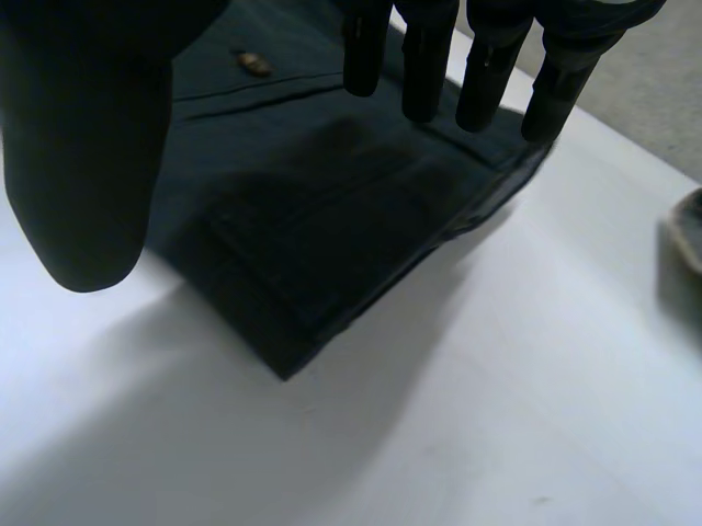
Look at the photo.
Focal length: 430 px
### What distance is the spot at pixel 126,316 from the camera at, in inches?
5.6

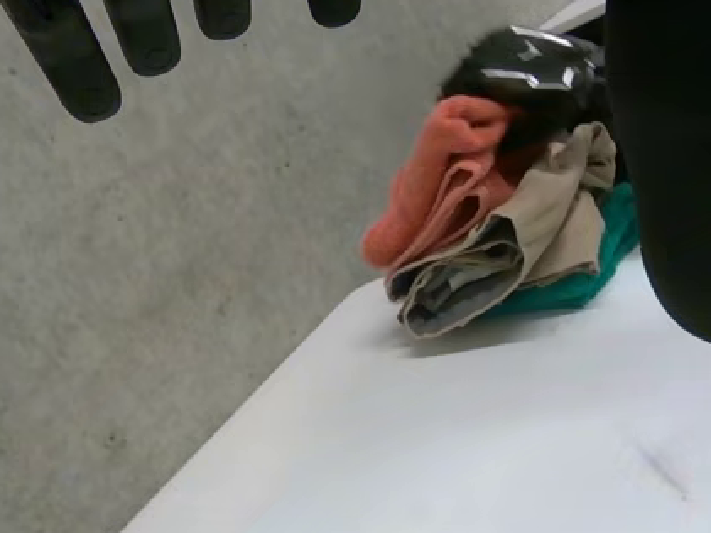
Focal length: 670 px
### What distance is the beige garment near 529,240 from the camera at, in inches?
21.2

